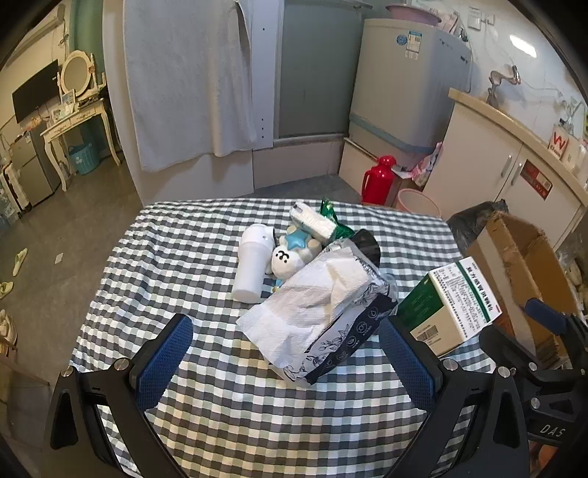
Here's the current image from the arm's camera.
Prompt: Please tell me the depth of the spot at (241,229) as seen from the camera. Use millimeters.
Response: 329 millimeters

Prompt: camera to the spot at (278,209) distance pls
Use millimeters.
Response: 360 millimeters

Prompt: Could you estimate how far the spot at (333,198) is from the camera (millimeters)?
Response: 1260 millimeters

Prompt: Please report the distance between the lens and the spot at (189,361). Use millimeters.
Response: 197 millimeters

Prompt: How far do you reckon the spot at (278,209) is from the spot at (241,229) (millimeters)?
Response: 71 millimeters

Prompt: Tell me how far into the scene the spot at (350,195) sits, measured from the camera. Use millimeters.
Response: 1291 millimeters

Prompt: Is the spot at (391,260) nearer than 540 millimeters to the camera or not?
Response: yes

